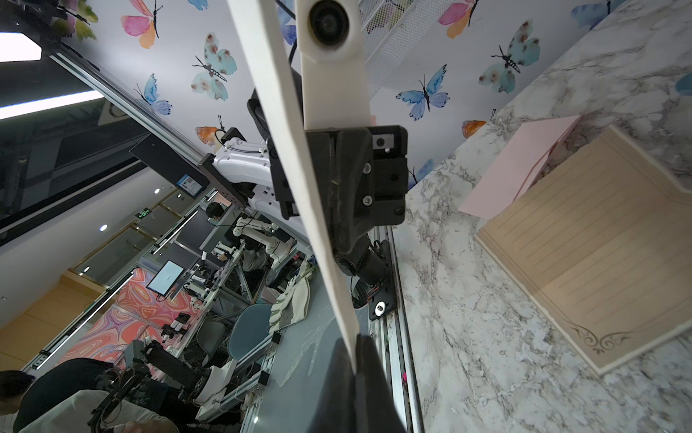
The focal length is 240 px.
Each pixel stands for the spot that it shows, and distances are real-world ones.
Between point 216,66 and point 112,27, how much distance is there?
243mm

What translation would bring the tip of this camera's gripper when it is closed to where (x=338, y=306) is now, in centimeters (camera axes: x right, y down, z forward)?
(-0.4, -2.2, -1.5)

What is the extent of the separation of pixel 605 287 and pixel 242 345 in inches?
55.79

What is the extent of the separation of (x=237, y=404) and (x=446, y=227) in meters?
0.825

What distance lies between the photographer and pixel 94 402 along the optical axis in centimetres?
75.7

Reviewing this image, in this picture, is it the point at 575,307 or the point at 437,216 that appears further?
the point at 437,216

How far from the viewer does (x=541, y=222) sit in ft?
1.002

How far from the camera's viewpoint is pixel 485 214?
0.446 meters

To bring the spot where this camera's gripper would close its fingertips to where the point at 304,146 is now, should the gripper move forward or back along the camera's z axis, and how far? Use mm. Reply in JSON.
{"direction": "back", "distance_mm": 38}

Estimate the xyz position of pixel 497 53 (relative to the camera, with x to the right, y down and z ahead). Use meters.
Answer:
(0.380, -0.383, 0.614)

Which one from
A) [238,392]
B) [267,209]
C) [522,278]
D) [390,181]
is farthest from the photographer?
[238,392]

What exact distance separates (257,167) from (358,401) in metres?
0.326

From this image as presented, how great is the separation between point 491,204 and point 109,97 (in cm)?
96.5

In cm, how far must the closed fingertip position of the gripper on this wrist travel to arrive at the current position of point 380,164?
11.7

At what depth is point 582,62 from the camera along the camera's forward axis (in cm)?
48.2

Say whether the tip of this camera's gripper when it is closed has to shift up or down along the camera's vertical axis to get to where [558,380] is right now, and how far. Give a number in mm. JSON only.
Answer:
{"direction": "down", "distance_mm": 108}

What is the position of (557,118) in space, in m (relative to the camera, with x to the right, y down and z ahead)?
(0.391, -0.168, 0.450)

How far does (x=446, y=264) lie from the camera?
0.452 meters

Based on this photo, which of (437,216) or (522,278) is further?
(437,216)

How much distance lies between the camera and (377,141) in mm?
171

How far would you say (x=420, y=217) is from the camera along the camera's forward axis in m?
0.602

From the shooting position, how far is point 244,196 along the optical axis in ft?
1.488

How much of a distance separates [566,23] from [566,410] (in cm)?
75.2

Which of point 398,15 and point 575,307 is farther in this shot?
point 398,15

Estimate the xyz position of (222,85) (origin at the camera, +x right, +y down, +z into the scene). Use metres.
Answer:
(-0.346, -0.332, 0.666)

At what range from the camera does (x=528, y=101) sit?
541mm

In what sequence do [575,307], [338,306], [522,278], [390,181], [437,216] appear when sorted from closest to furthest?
[338,306], [390,181], [575,307], [522,278], [437,216]
